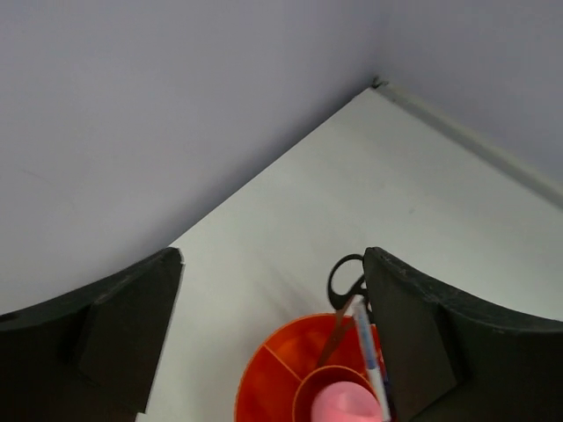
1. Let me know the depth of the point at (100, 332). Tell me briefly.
The z-distance from the camera to the point at (100, 332) is 3 in.
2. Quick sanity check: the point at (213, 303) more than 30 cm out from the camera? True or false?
true
